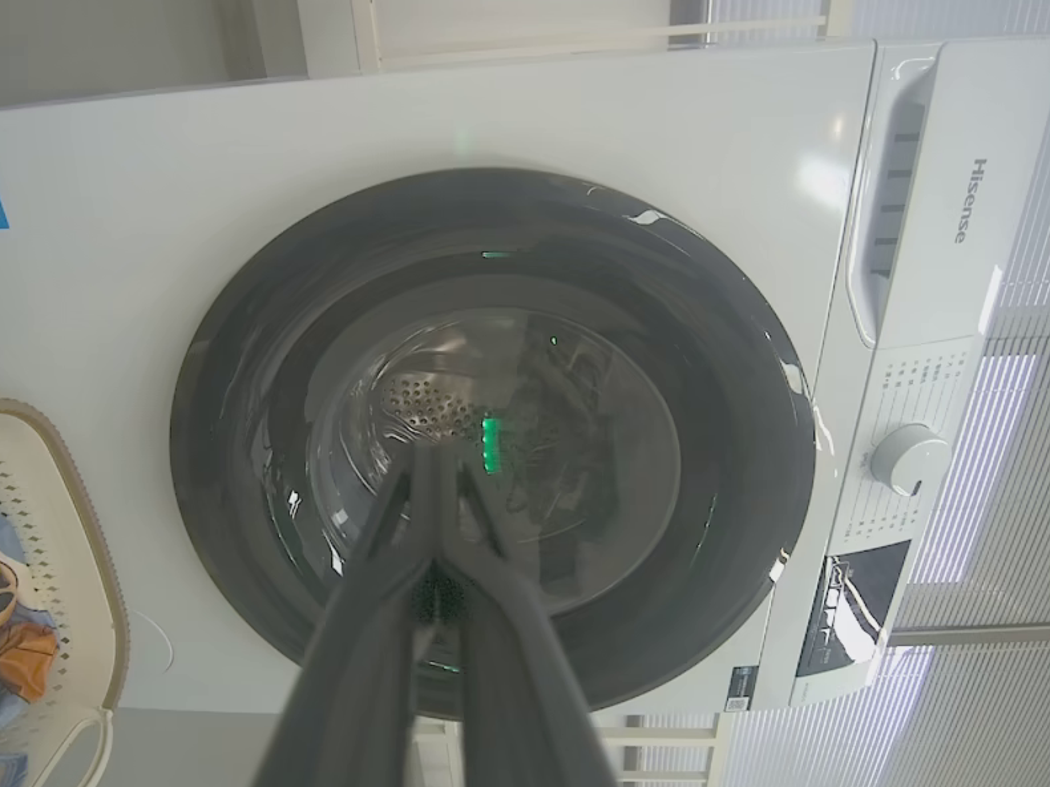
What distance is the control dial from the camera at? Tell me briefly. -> 461 millimetres.
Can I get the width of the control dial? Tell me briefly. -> Just about 51 millimetres.
